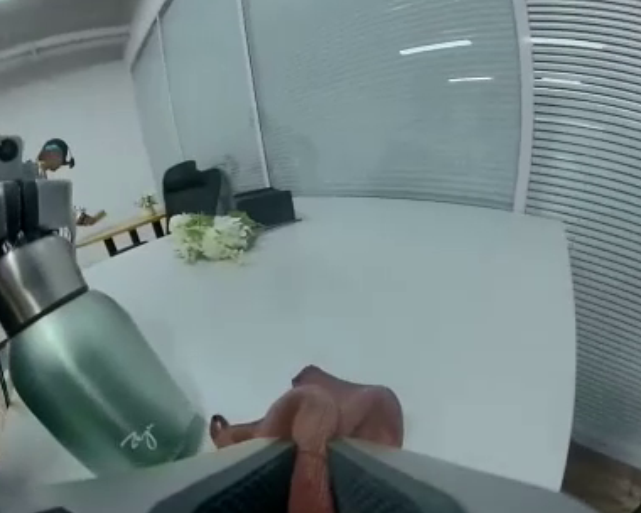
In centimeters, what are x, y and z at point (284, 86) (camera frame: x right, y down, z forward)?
(-14.3, -71.7, 102.1)

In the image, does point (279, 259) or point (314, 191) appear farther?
point (314, 191)

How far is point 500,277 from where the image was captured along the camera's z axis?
0.987 ft

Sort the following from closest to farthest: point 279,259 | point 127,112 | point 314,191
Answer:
point 279,259 → point 314,191 → point 127,112

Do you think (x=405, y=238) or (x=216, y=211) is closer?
(x=405, y=238)

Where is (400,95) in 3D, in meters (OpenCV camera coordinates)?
(0.243, -0.503, 0.746)

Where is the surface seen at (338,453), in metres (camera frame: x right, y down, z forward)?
(0.008, 0.074, 0.079)

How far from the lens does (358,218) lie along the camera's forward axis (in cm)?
63.0

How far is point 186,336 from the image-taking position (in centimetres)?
25.2

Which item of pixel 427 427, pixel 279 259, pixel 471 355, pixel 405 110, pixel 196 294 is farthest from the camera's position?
pixel 405 110

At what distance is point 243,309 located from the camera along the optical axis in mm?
293

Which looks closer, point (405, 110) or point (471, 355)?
point (471, 355)

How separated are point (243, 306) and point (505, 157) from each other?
0.745 meters

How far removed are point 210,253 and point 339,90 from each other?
76.8 cm

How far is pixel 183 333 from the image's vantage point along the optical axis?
258 millimetres

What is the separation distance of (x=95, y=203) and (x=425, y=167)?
2946mm

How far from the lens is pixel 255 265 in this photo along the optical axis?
0.418m

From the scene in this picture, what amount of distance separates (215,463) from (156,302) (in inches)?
13.55

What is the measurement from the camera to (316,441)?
3.51 inches

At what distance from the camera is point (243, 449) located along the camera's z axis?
0.078m

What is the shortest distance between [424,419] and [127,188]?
10.324 feet

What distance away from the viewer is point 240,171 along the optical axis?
4.654 ft

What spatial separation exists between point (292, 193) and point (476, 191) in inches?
30.34
